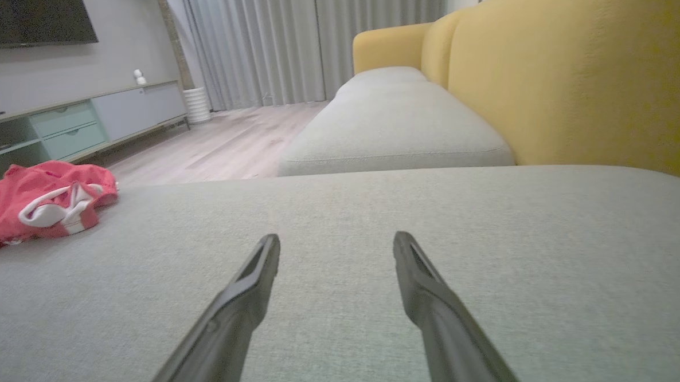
Camera distance of the surface at (359, 361)?
170 mm

Is it the case that the surface at (108, 68) is closer to the camera than the surface at (267, 265)?
no

the camera and the surface at (510, 266) less than 500 mm apart?
yes

Who's farther from the camera here, the surface at (46, 368) or the surface at (80, 248)?
the surface at (80, 248)

What's the camera depth reading for the surface at (203, 67)?
3845 mm

